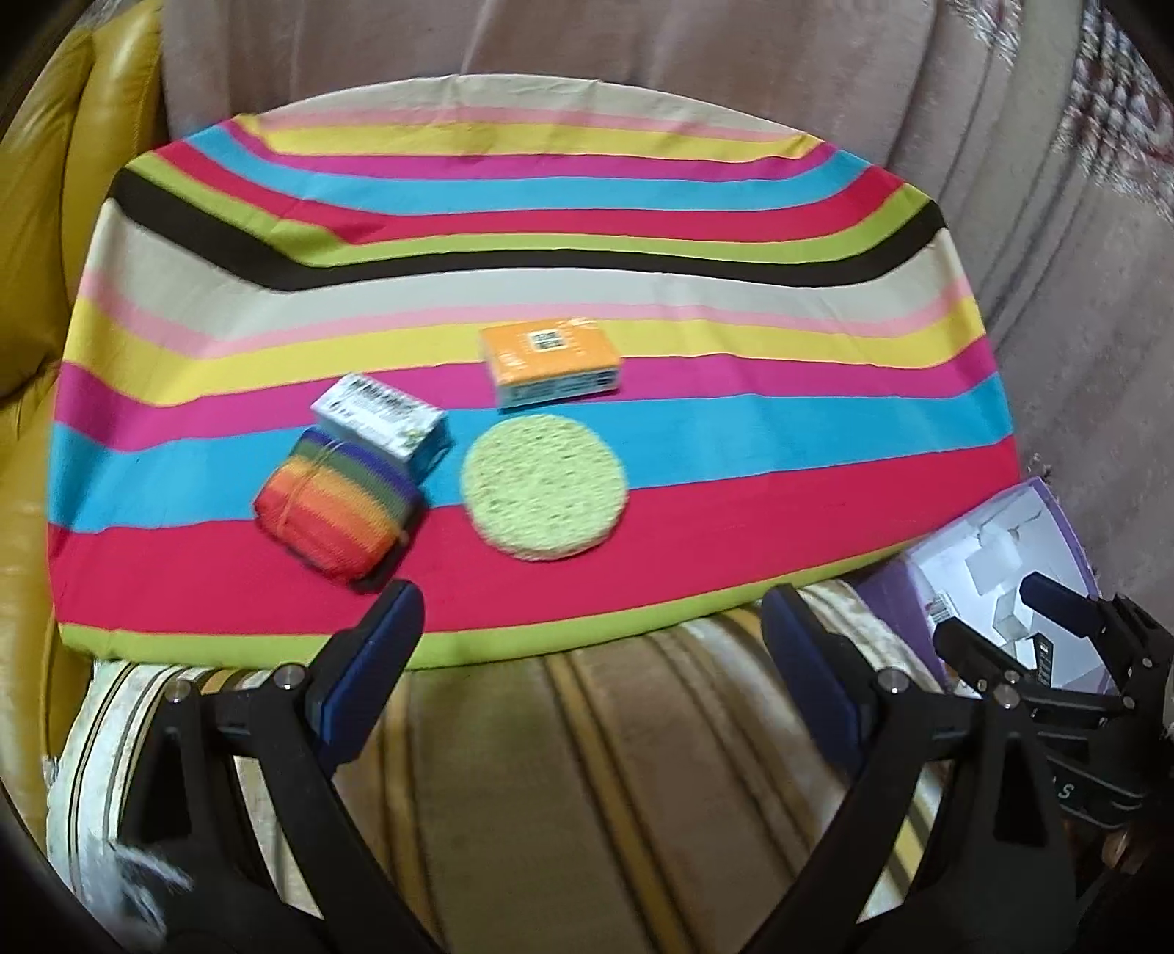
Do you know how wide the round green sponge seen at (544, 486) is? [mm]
78 millimeters.
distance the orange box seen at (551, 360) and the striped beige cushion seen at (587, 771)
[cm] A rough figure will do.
20 centimeters.
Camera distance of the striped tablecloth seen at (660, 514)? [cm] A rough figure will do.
22 centimeters.
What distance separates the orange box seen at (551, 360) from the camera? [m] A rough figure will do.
0.24 meters.
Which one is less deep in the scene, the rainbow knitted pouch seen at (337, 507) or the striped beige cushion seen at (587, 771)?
The striped beige cushion.
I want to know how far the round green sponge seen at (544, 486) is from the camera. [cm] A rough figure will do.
21 centimeters.
